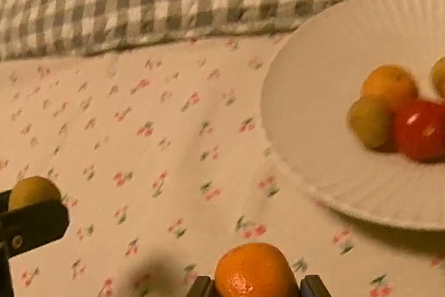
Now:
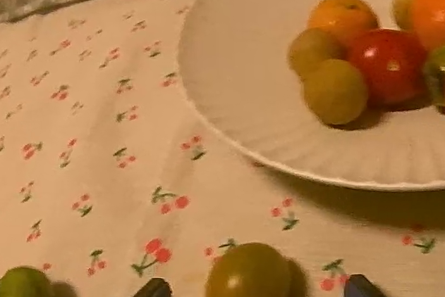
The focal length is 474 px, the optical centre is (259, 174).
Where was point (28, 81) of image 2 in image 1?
[112, 115]
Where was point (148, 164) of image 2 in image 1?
[232, 198]
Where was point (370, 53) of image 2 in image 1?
[411, 120]
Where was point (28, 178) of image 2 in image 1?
[122, 203]
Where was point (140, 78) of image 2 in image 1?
[219, 122]
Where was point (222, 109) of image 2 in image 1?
[298, 160]
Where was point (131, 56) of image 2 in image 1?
[210, 101]
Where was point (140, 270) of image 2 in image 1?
hidden
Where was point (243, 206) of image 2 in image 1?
[310, 235]
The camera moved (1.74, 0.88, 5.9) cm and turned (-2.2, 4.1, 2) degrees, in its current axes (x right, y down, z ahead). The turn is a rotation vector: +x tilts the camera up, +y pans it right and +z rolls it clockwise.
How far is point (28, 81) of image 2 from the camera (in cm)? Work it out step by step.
Match in image 1: (112, 115)
Lens distortion: too large to triangulate
Depth by eye ≈ 31.6 cm
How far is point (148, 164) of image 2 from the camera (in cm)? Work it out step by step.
Match in image 1: (232, 198)
Lens distortion: small
Without the rotation = (232, 198) rotated by (2.2, -4.1, -2) degrees = (198, 181)
Disparity in x = 198 - 148 = 50 px
Pixels from centre = 198 - 259 = -61 px
Depth = (focal length · move right - pixels from centre · move ahead) / disparity = (474 · 1.74 - (-61) · 5.9) / 50 = (824.76 - (-359.9)) / 50 = 1184.66 / 50 = 23.7 cm
